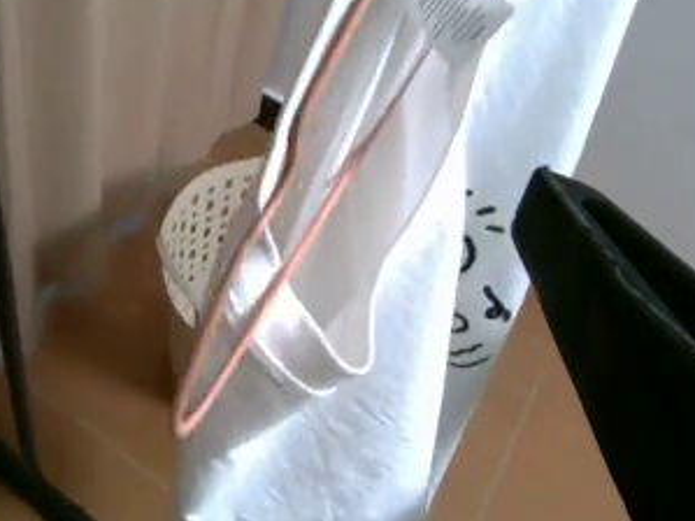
- camera to the spot at (579, 445) distance pls
- 142 centimeters
- Would the spot at (596, 475) be more than 80 centimeters from the camera in this shot? Yes or no?
- yes
- I'd like to know the distance between the spot at (156, 387) and the spot at (596, 475).
- 76 centimeters
- Please tell me the depth of the spot at (568, 412) as seen from the camera.
- 146 centimeters
- Looking at this photo, is the spot at (156, 387) farther from the camera than the spot at (268, 105)? Yes or no?
- no
- In three-dimensional space, how far apart are the spot at (579, 445) and the spot at (568, 412)?
- 6 centimeters
